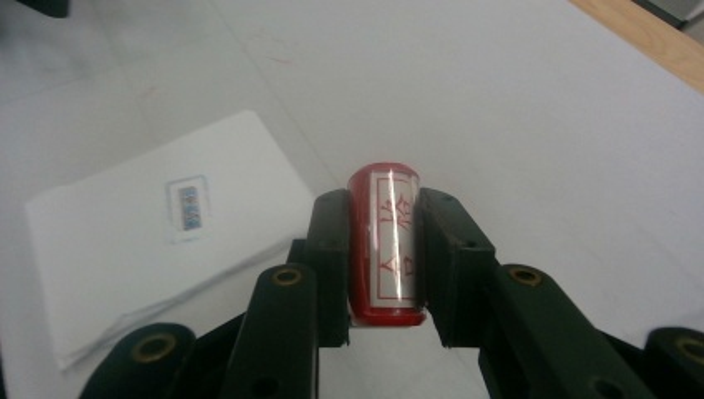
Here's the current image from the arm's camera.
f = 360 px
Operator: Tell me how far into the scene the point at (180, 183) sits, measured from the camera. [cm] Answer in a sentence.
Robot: The distance from the camera to the point at (180, 183) is 22.8 centimetres.
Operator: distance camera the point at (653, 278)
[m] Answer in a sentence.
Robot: The point at (653, 278) has a depth from the camera of 0.215 metres.
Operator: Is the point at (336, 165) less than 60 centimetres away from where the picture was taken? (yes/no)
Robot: Yes.
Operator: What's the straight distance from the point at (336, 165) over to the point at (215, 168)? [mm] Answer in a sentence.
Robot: The 3D distance between the point at (336, 165) and the point at (215, 168) comes to 79 millimetres.
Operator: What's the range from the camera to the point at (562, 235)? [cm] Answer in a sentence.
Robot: The point at (562, 235) lies at roughly 22.6 centimetres from the camera.
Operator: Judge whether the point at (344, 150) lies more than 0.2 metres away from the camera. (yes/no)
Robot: Yes.
